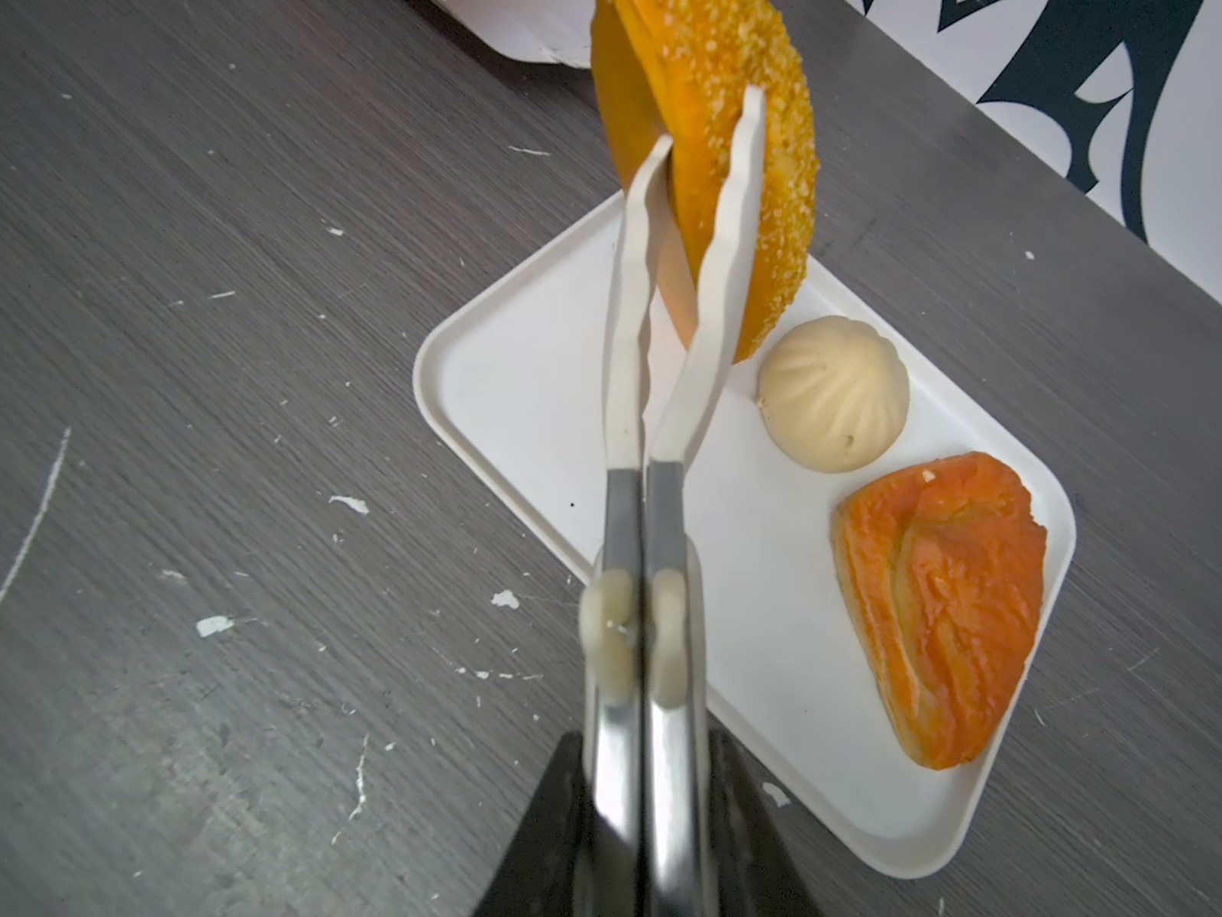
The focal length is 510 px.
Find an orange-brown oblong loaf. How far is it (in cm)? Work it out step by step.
Pixel: (935, 533)
Edges: (862, 641), (1042, 578)
Size in the image = √((1042 - 862)² + (641 - 578)²) = 191 px
Physical size ≈ 8.1 cm
Depth = focal length · physical size / size in the image = 510 · 8.1 / 191 = 21.6 cm
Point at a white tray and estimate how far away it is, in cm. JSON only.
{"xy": [508, 364], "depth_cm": 25.2}
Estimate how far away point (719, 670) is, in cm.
22.6
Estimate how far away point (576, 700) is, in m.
0.212
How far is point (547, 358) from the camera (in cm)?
25.8
